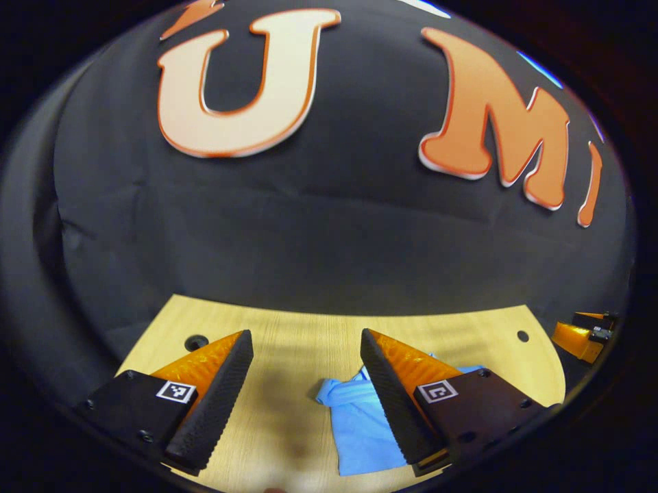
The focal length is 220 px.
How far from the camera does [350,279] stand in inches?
16.26

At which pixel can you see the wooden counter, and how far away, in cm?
[293, 335], 43.5 cm

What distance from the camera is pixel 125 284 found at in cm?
36.3

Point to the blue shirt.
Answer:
[358, 428]

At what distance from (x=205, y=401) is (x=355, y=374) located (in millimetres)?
366

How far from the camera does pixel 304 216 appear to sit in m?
0.339

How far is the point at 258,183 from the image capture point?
313 millimetres

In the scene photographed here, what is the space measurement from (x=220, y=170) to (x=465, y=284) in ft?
1.746

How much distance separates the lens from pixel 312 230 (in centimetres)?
35.3

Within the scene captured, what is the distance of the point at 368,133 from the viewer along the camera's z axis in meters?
0.255

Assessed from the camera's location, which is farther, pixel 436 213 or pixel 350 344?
pixel 350 344

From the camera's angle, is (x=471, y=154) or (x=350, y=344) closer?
(x=471, y=154)

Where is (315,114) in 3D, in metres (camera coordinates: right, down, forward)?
(-0.013, -0.202, 0.245)

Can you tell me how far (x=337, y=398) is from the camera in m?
0.289

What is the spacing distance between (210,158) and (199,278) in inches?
11.60

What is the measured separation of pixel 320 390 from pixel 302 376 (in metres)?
0.050

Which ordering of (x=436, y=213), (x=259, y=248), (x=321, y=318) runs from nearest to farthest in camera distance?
(x=436, y=213), (x=259, y=248), (x=321, y=318)

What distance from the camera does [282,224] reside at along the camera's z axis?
351mm

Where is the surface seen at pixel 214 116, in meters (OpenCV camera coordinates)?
(-0.167, -0.229, 0.246)
